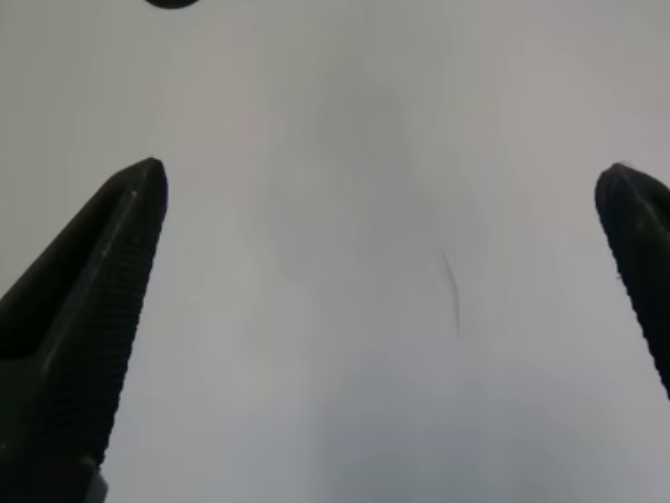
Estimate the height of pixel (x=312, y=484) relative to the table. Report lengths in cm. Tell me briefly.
Measured up from the table, pixel (x=312, y=484) is at 0.0 cm.
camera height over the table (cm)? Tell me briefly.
The camera is 38.1 cm above the table.
